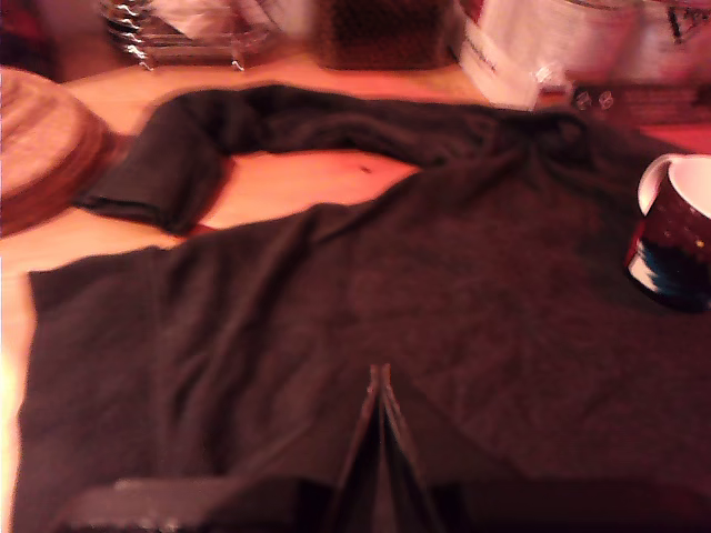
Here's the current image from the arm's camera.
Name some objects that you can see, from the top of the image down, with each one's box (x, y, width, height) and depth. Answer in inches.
1. dark woven basket: [313, 0, 139, 70]; 20.4 in
2. metal wire rack: [97, 0, 182, 71]; 19.8 in
3. round wooden board: [0, 68, 113, 169]; 13.3 in
4. black long-sleeve shirt: [14, 86, 697, 447]; 13.5 in
5. dark mug: [625, 154, 86, 157]; 13.0 in

